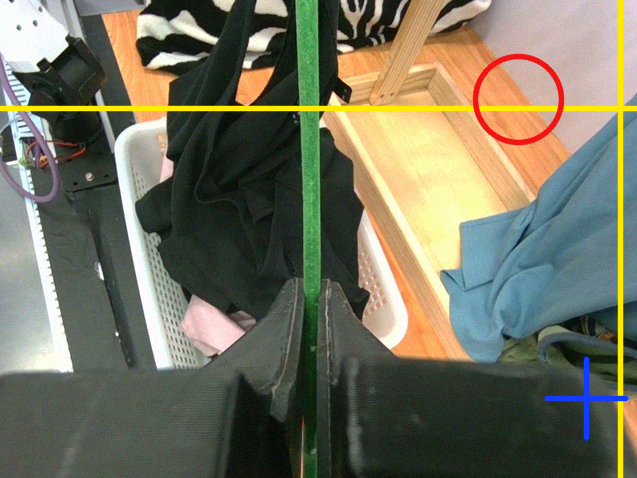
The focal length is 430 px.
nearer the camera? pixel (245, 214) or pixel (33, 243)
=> pixel (245, 214)
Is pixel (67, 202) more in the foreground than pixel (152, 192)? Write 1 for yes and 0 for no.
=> 0
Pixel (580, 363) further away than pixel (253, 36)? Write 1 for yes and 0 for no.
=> 0
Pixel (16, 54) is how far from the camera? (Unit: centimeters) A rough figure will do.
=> 45
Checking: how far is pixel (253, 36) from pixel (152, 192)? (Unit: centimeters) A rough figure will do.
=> 39
